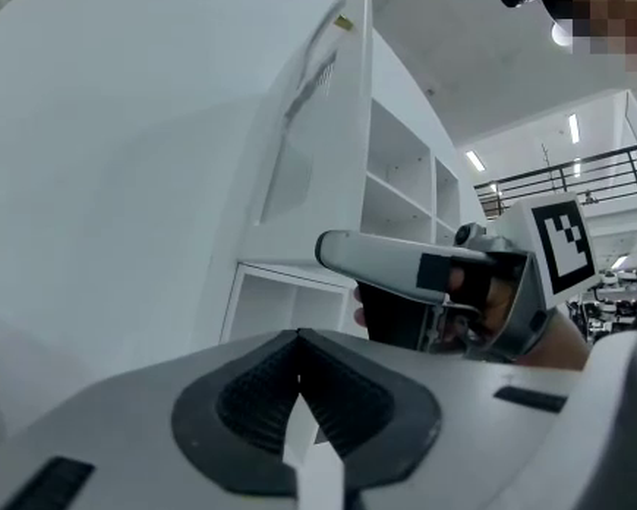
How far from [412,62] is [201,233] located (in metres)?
5.238

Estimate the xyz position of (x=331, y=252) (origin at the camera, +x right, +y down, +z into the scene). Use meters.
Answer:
(0.009, -0.001, 0.152)

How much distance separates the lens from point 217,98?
0.559 meters

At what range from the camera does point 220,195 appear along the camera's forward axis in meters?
0.591

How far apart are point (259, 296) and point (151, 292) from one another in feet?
1.016

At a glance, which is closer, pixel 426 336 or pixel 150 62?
pixel 426 336

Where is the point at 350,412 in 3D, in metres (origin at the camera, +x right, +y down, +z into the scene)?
(0.014, 0.062, 0.081)

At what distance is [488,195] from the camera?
4252 millimetres

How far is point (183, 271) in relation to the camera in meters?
0.542

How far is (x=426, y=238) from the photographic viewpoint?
0.821 m

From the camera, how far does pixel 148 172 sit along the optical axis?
0.471m

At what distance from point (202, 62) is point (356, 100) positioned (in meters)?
0.755

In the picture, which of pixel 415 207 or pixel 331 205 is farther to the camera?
pixel 415 207

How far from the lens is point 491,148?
4.369 metres

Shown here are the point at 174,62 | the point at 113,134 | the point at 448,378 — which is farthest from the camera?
the point at 174,62

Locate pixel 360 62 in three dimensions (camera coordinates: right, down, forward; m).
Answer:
(0.049, -0.193, 0.174)

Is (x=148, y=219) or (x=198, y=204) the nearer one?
(x=148, y=219)

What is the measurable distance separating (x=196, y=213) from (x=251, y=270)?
294 millimetres

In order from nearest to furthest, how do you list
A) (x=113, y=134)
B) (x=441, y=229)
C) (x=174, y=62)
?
1. (x=113, y=134)
2. (x=174, y=62)
3. (x=441, y=229)

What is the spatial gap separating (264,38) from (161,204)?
812mm

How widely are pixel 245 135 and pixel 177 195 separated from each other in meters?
0.295

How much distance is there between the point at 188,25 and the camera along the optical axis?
1.508 ft

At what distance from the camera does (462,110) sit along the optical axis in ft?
13.033
